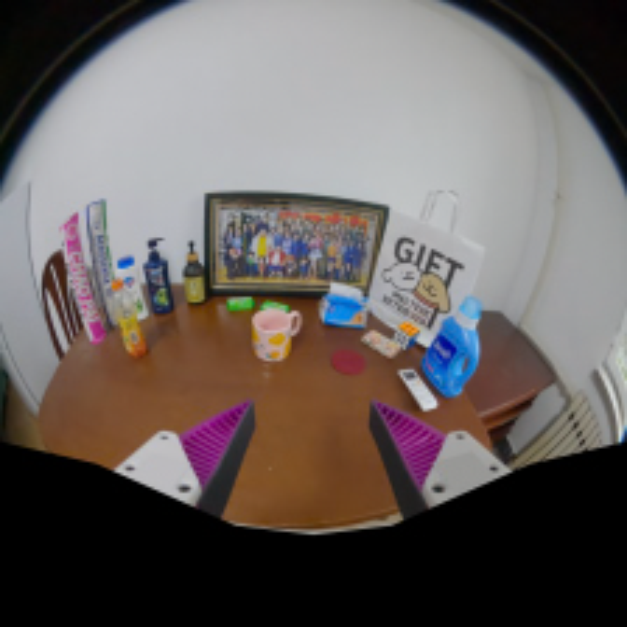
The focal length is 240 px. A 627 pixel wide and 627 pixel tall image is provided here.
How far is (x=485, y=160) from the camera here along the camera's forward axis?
72.8cm

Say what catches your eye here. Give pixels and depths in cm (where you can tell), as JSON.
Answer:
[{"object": "round wooden table", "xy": [197, 393], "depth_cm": 46.7}, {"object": "white wall", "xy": [309, 113], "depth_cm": 61.2}, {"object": "white gift bag", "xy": [426, 267], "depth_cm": 62.8}, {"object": "pink box", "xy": [82, 275]}, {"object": "mug", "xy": [275, 331]}, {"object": "jug", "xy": [452, 345], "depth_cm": 51.5}]

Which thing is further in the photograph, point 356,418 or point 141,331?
point 141,331

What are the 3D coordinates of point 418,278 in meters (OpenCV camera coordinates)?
(0.298, -0.097, 0.658)

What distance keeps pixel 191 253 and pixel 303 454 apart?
62.7 centimetres

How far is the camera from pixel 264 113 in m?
0.587

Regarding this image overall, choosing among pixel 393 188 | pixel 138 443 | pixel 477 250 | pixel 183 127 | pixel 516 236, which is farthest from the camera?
pixel 516 236

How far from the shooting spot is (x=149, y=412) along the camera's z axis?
393 millimetres

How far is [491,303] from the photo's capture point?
115.7cm

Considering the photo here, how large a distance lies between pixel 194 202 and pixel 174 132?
293 millimetres

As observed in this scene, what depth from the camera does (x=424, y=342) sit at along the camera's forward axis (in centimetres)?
69.2

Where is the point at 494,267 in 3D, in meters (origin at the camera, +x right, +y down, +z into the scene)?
(0.962, -0.241, 1.034)

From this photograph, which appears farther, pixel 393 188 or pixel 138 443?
pixel 393 188

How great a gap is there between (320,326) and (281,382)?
0.819 feet

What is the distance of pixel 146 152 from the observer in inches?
21.66

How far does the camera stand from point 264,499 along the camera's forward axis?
0.999 feet

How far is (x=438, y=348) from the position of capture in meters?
0.558

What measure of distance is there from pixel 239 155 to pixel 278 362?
25.95 inches
